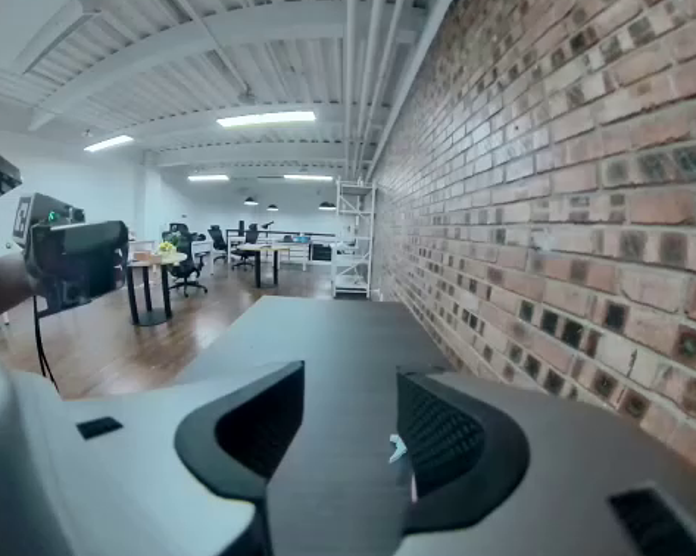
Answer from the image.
Pick the nearer of the point at 499,181 and the point at 322,291. point at 499,181
Camera-to-point at 521,140 range? Use mm. 431
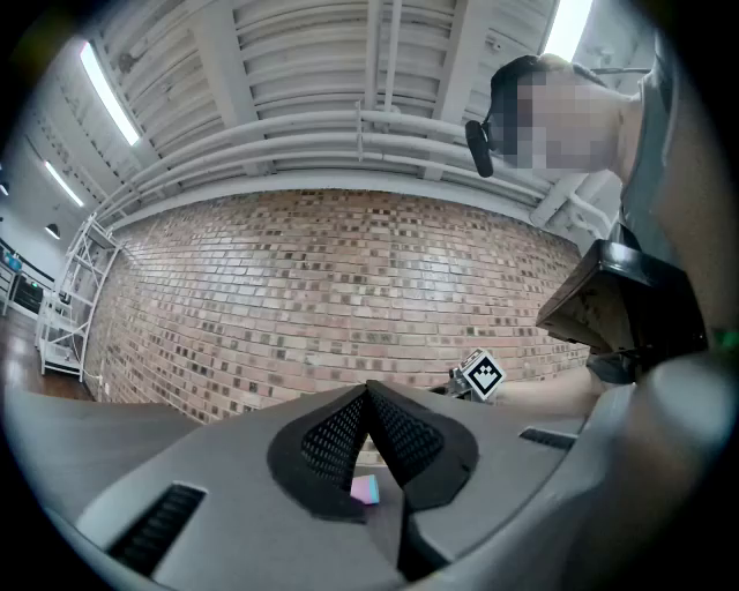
Pick the nearer of the point at 230,154 and the point at 286,331. point at 286,331
Camera-to-point at 402,144 range? Use mm. 1000
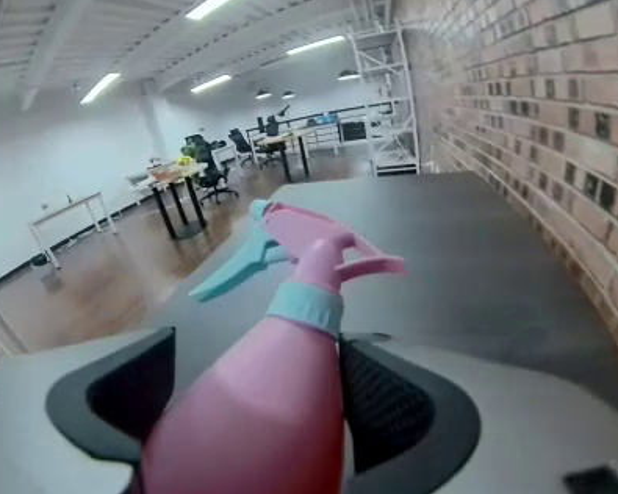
Pick the nearer of the point at 310,13 and the point at 155,21. point at 155,21
Camera-to-point at 118,180 range? Use mm. 3861
